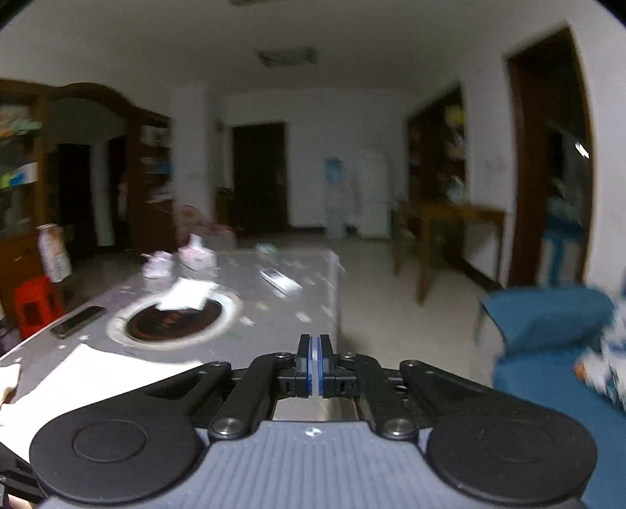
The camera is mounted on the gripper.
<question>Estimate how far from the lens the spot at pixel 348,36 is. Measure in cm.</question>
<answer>253.3 cm.</answer>
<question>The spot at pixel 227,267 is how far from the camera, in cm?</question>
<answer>94.2 cm.</answer>
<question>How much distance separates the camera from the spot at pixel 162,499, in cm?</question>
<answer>3.2 cm.</answer>
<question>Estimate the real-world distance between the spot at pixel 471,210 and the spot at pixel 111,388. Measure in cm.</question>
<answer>232.3 cm.</answer>
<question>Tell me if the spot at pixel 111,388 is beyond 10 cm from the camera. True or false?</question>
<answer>True.</answer>
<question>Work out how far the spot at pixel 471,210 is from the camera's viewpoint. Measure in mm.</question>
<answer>1966 mm.</answer>
